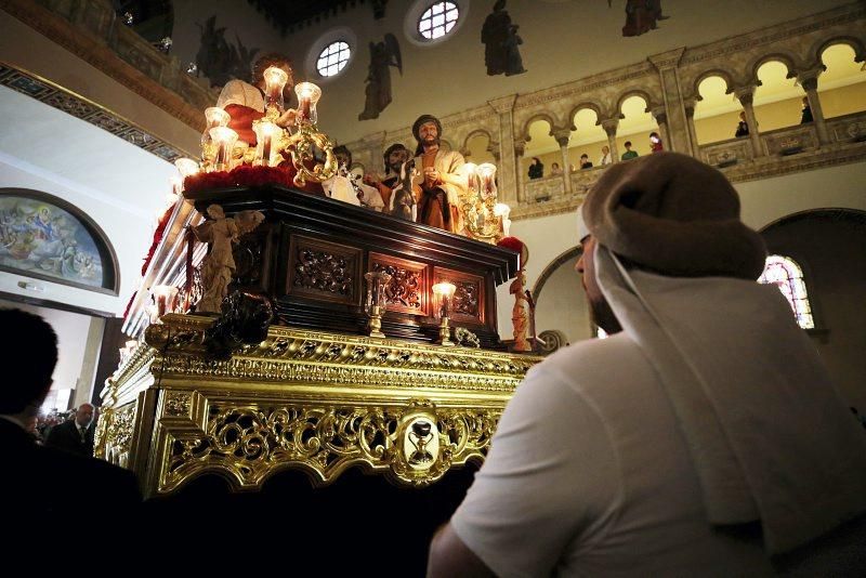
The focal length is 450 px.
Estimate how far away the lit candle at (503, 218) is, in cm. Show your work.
Opposite edges: (500, 202), (507, 236)
True size ~ 21.1 cm
Size in the image = sqrt((507 - 500)**2 + (236 - 202)**2) = 35 px
Distance from the camera = focal length * true size / size in the image = 450 * 21.1 / 35 = 271.3 cm
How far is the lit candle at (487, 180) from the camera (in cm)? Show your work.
Opposite edges: (488, 163), (489, 195)
True size ~ 20.2 cm
Size in the image = sqrt((489 - 488)**2 + (195 - 163)**2) = 32 px
Distance from the camera = focal length * true size / size in the image = 450 * 20.2 / 32 = 284.1 cm
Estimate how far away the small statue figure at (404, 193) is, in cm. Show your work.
Opposite edges: (409, 158), (409, 220)
True size ~ 36.6 cm
Size in the image = 220 - 158 = 62 px
Distance from the camera = focal length * true size / size in the image = 450 * 36.6 / 62 = 265.6 cm
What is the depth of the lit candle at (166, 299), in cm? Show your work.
Opposite edges: (160, 284), (160, 317)
True size ~ 17.0 cm
Size in the image = 317 - 284 = 33 px
Distance from the camera = focal length * true size / size in the image = 450 * 17.0 / 33 = 231.8 cm
